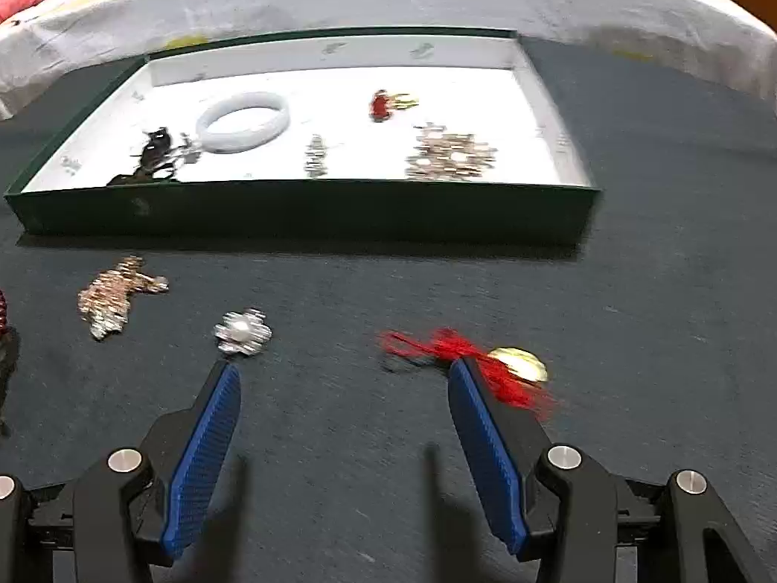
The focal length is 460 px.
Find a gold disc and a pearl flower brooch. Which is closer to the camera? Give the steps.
Gold disc: pixel (521, 364), depth ≈ 15.1 cm
Pearl flower brooch: pixel (243, 333), depth ≈ 17.6 cm
Comparison: 15.1 < 17.6
Answer: gold disc
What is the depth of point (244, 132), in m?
0.277
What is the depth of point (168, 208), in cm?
21.1
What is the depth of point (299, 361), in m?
0.172
